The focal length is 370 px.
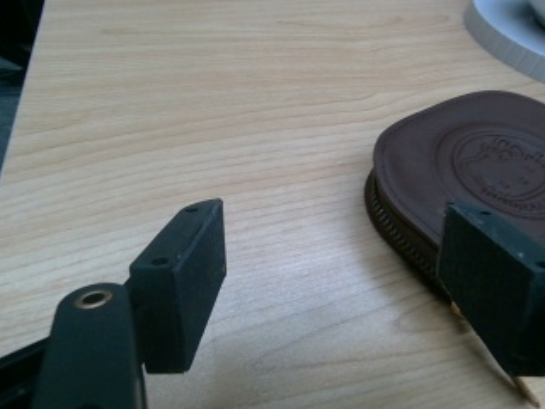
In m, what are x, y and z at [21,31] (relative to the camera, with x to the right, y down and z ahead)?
(-0.734, -0.508, 1.133)

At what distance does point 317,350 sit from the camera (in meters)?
0.122

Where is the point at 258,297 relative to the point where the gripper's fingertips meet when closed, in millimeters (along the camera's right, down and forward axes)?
(-23, 26, 21)

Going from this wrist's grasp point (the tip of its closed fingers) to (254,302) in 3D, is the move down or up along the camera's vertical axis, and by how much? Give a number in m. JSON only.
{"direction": "down", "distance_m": 0.027}

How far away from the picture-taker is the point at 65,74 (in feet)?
0.697

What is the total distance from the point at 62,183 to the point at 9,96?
3.988 feet

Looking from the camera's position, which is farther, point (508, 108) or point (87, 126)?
point (87, 126)

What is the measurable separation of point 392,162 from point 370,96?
8.6cm

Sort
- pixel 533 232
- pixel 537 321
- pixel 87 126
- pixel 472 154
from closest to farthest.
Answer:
pixel 537 321 < pixel 533 232 < pixel 472 154 < pixel 87 126

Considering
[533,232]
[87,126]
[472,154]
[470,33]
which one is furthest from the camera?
[470,33]

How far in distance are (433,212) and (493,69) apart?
0.174 m

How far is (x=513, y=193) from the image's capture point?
135mm

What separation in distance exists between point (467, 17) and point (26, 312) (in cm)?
33.5

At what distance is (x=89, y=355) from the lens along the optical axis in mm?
55

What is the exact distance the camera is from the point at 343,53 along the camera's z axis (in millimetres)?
244

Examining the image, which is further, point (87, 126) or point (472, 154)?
point (87, 126)

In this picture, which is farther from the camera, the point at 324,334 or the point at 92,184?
the point at 92,184

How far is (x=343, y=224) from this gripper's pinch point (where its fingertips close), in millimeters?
44

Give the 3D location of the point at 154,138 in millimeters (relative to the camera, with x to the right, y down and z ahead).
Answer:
(-57, -32, 183)

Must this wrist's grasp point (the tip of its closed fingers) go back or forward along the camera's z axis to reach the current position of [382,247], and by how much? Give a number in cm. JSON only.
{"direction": "forward", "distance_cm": 3.5}

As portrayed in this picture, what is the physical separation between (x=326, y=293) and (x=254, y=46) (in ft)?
0.578

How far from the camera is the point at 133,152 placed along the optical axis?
0.177 meters

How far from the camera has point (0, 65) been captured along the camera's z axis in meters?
1.178

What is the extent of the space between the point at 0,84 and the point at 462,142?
4.540ft

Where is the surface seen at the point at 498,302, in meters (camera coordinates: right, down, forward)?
(0.047, 0.020, 0.073)

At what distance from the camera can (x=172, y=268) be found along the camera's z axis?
6.9 cm

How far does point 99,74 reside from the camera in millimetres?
214
